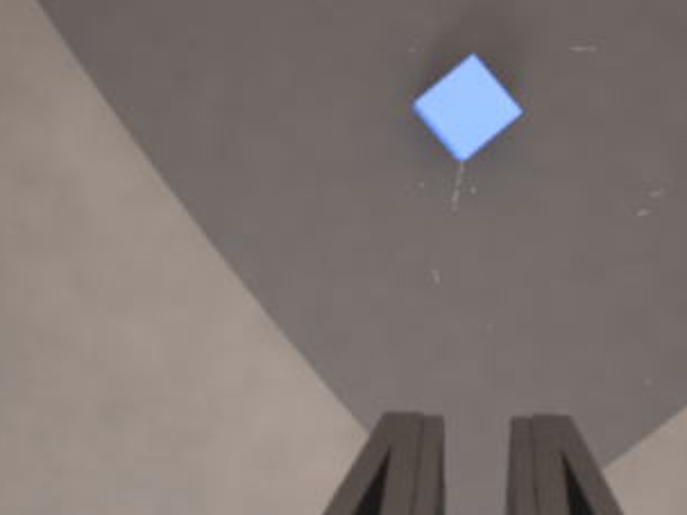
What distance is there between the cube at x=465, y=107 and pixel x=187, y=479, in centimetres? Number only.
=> 20.1
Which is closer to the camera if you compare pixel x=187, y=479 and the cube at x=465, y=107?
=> cube at x=465, y=107
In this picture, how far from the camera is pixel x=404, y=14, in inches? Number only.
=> 10.0
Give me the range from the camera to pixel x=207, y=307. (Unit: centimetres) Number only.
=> 28.0
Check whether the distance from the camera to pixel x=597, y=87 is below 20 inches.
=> yes
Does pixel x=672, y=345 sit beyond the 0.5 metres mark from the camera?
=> no
